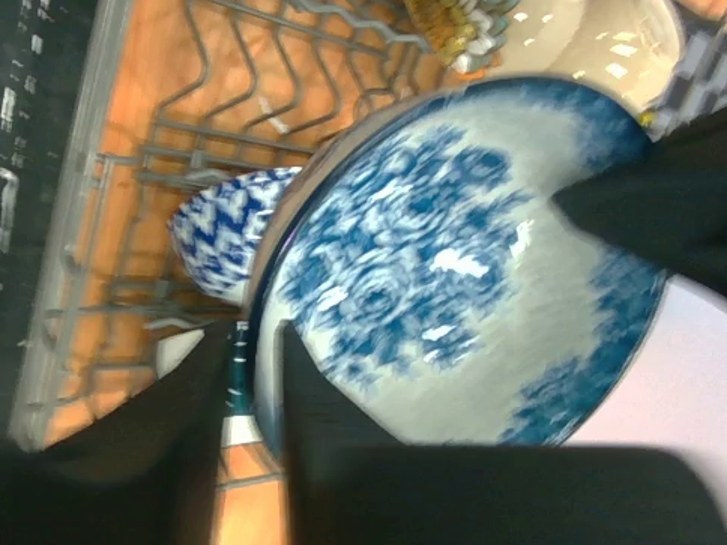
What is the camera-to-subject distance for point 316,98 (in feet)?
1.332

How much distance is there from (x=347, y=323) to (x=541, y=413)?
6.4 centimetres

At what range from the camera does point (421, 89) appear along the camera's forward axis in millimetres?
460

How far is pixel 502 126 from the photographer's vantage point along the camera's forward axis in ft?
0.548

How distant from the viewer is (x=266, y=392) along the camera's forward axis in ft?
0.462

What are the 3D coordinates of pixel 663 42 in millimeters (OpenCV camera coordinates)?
(192, -149, 438)

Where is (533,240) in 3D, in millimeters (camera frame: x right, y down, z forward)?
(49, -9, 197)

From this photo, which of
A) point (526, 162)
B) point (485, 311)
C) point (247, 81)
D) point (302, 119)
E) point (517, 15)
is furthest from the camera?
point (302, 119)

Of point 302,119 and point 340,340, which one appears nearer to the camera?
point 340,340

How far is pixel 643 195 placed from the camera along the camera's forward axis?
6.40 inches

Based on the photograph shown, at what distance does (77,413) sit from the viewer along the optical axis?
15.55 inches

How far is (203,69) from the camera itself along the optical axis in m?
0.348

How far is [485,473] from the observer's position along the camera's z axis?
34mm

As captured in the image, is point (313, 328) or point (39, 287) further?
point (39, 287)

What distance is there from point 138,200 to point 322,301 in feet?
0.702

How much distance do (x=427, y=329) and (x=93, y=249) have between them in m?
0.231

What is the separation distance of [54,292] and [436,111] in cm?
27.7

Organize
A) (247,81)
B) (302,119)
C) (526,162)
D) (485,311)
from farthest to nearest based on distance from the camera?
(302,119), (247,81), (485,311), (526,162)

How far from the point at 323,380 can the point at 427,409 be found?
0.333 feet

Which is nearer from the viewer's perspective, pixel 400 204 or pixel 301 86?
pixel 400 204

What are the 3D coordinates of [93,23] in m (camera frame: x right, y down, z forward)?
(-0.134, -0.124, 0.301)

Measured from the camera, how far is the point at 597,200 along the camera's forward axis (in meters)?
0.175

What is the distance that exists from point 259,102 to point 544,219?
0.236m
